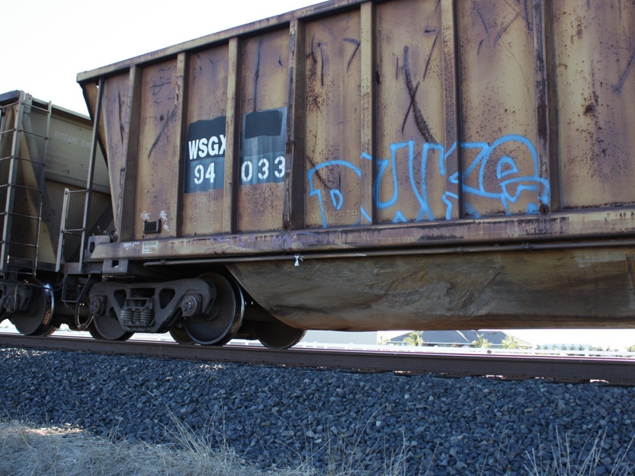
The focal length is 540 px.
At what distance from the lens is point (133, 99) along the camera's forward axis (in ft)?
19.0

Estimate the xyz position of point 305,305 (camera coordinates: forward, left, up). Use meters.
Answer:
(5.02, 0.11, -0.63)

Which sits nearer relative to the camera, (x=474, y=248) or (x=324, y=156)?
(x=474, y=248)

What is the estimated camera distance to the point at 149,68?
19.2 ft

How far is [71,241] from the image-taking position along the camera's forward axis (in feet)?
23.6

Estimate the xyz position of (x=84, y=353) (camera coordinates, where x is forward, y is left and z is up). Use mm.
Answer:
(5671, 2426, -1201)

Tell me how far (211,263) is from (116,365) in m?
1.25

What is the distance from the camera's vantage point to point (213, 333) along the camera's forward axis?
5845 millimetres

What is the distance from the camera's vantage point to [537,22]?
12.2 feet

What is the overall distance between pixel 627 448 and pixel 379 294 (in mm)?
2290

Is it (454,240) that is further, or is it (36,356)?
(36,356)

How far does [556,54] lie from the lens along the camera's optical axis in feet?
12.3

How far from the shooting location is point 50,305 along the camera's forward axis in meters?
6.90

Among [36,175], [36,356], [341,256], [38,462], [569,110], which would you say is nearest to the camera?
[38,462]

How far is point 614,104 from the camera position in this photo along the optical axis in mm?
3559

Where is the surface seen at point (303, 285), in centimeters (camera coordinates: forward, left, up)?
(481, 13, -43)

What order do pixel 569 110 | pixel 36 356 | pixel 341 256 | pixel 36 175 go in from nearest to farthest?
pixel 569 110 < pixel 341 256 < pixel 36 356 < pixel 36 175

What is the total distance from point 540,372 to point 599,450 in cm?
159

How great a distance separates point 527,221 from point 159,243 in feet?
11.2

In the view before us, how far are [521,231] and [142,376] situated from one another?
316 cm

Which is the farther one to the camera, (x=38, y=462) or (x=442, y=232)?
(x=442, y=232)

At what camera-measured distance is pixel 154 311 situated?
5.73 m

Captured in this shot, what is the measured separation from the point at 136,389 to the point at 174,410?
719 mm
